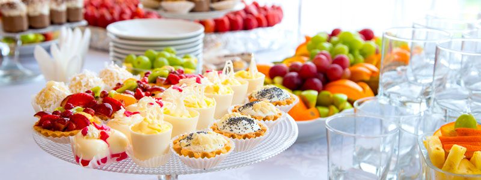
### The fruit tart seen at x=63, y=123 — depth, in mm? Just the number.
933

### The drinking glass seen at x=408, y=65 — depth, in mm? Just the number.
1150

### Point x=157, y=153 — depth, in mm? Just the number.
905

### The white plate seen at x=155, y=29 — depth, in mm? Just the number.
1510

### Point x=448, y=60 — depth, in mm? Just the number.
1006

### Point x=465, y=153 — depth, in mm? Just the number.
887

